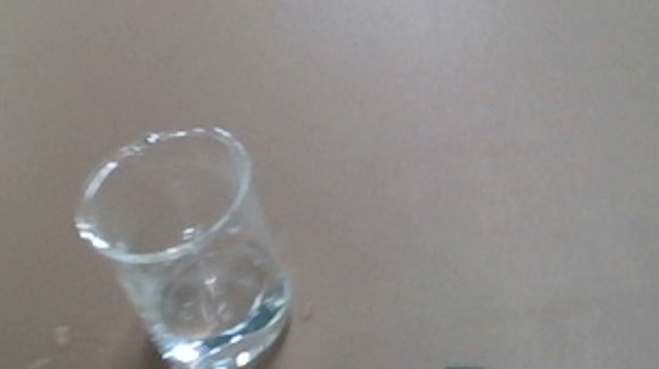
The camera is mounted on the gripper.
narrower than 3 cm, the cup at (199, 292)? nope
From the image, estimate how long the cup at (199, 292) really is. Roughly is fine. 7 cm
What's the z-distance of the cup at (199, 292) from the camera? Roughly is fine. 23 cm
